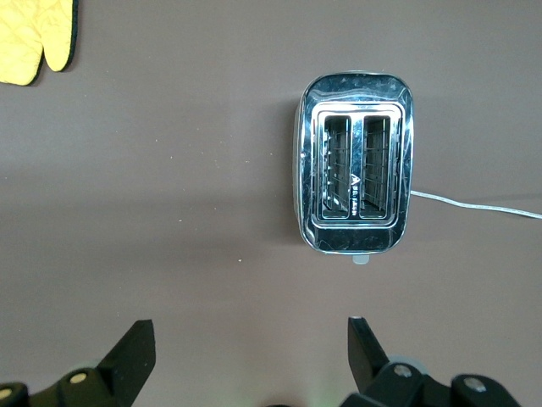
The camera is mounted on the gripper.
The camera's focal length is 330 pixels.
Judge whether point column 94, row 177 lies more than 1.1 metres away from the camera. (Y/N)
N
I'd like the distance from the camera to point column 97, row 183. I need it in metres. A rough figure will do.
approximately 0.63 metres
Range to point column 434, row 220 in metres? A rough figure will do.
approximately 0.63 metres
Give the depth of point column 412, row 75 relative to the camera. I need it in metres. A rough figure will do.
approximately 0.59 metres
